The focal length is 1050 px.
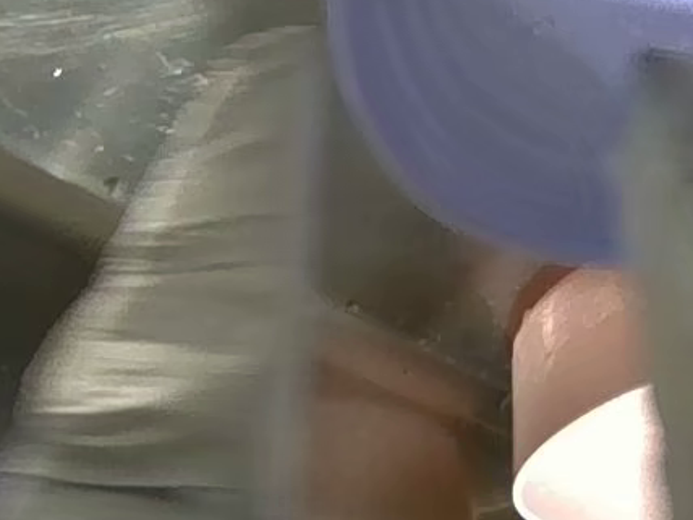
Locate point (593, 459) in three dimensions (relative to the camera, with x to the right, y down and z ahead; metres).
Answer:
(0.065, 0.052, 0.281)

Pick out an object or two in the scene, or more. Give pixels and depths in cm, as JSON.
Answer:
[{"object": "bowl", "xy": [575, 436], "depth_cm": 26.7}]

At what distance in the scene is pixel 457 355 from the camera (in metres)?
0.299

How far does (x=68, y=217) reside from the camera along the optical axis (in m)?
0.225

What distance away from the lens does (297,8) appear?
185mm

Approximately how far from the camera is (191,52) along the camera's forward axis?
19.4 centimetres

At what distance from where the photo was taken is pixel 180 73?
7.77 inches

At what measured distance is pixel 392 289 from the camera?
27.1 cm

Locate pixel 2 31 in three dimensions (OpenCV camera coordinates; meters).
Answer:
(-0.062, -0.041, 0.184)

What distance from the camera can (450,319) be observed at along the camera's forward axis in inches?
11.22

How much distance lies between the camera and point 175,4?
7.19 inches
